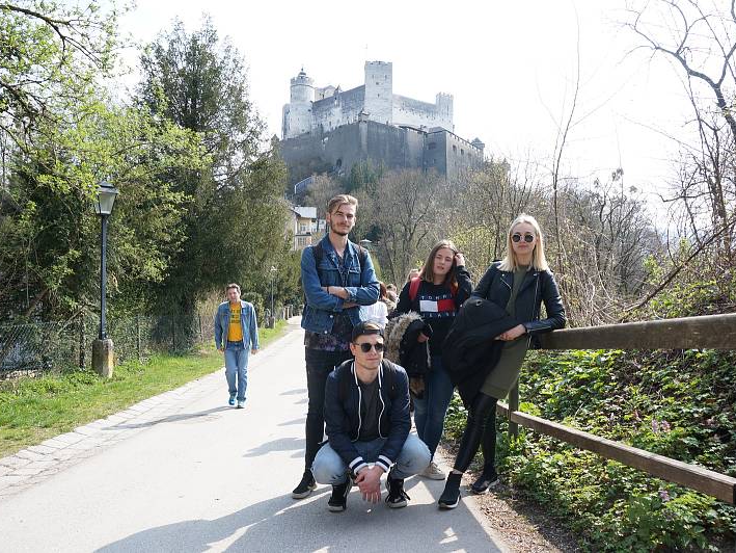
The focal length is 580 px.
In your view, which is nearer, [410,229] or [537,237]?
[537,237]

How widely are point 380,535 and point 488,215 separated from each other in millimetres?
10793

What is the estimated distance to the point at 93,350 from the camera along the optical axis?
39.9ft

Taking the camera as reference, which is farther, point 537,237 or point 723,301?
point 723,301

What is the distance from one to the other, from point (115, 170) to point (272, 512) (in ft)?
39.6

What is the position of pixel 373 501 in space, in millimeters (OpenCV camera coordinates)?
(32, 1358, 3485)

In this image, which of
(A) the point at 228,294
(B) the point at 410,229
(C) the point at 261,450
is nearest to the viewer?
(C) the point at 261,450

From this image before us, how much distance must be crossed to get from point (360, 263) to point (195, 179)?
15888mm

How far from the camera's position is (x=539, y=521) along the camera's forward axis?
11.7 ft

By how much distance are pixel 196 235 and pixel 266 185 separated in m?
3.04

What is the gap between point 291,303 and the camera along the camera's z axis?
170 ft

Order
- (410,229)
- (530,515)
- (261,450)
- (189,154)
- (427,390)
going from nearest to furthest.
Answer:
(530,515) → (427,390) → (261,450) → (189,154) → (410,229)

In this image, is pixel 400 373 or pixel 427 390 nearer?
pixel 400 373

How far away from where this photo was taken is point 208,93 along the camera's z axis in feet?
65.1

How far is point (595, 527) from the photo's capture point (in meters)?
3.24

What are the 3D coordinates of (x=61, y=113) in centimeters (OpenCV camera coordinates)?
(-556, -295, 1063)

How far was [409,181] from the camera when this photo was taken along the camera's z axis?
5425 centimetres

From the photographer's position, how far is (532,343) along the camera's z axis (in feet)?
13.1

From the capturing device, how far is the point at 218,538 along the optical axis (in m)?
3.42

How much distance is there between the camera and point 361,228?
5779 cm

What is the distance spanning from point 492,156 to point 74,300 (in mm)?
9960

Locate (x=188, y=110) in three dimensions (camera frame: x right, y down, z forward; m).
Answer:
(-6.14, -5.67, 19.93)

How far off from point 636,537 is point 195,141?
15340 mm
